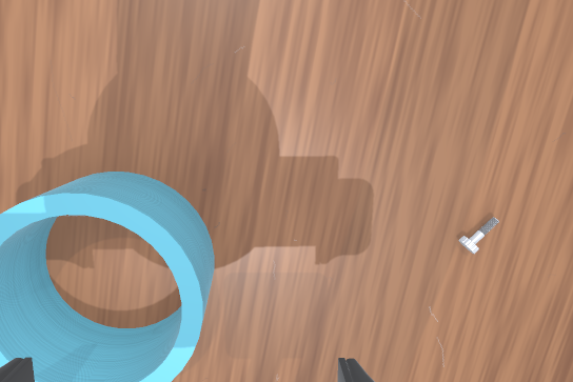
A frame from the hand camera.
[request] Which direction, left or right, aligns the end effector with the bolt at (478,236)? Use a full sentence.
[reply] With the gripper as reference, the bolt at (478,236) sits to the right.
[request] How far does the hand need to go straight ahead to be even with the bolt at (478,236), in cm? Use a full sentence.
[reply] Counting only the direction the gripper points, the bolt at (478,236) is ahead of the jaw tips by 6.4 cm.
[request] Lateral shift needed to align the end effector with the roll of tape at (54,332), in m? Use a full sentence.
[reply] The arm's lateral step to align the jaws with the roll of tape at (54,332) is 0.071 m left.
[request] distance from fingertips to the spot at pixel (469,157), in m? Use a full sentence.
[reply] The gap between the jaw tips and the spot at pixel (469,157) is about 0.161 m.
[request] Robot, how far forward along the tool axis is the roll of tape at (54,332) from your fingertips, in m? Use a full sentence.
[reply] In the pointing direction, the distance still to close between the jaws and the roll of tape at (54,332) is 0.045 m.
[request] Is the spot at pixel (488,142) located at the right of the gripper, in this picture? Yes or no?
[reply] Yes.
